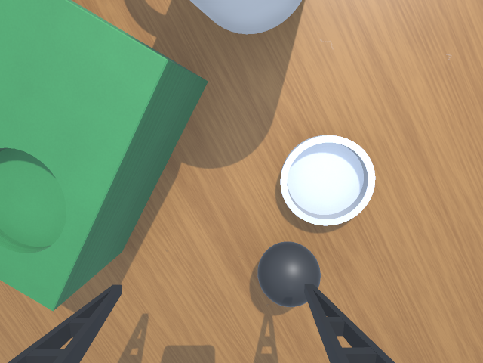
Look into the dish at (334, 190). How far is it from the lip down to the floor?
0.8 cm
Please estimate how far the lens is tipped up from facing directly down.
14 deg
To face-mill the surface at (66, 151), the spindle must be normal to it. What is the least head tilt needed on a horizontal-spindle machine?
90 deg
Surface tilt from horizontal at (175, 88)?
90 deg
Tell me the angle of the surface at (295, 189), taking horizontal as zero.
0 deg
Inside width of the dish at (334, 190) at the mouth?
4.9 cm
